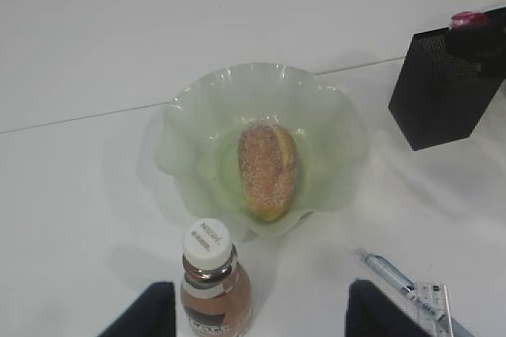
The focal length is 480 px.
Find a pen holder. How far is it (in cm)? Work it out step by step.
Location: (440, 99)
Endpoints: (401, 72), (479, 118)
Size in pixels = √((479 - 401)² + (118 - 72)²) = 91 px
Actual size ≈ 9.8 cm
Depth = focal length · actual size / size in pixels = 480 · 9.8 / 91 = 51.7 cm
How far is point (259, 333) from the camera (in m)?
0.436
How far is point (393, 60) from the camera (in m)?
0.629
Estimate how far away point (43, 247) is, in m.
0.487
